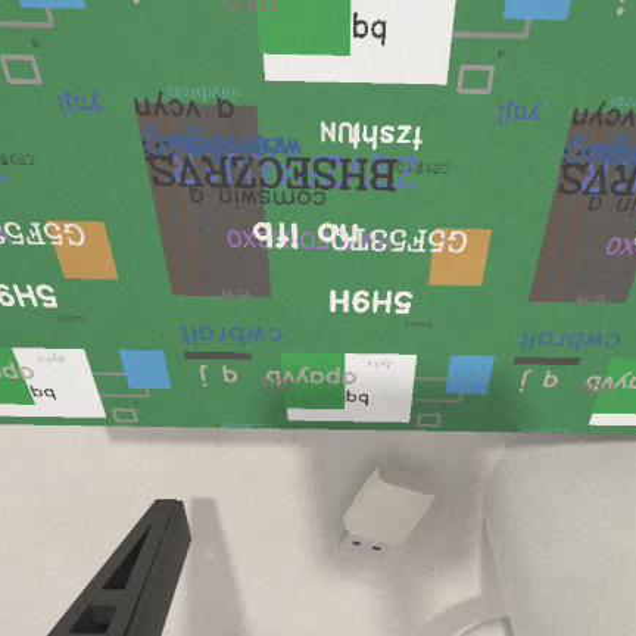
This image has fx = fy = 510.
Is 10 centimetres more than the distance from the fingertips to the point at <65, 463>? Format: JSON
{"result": true}
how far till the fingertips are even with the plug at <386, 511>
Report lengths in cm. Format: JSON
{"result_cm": 1.0}
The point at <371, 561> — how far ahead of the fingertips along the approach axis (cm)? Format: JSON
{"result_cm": 1.8}
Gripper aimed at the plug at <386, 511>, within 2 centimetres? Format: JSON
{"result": true}
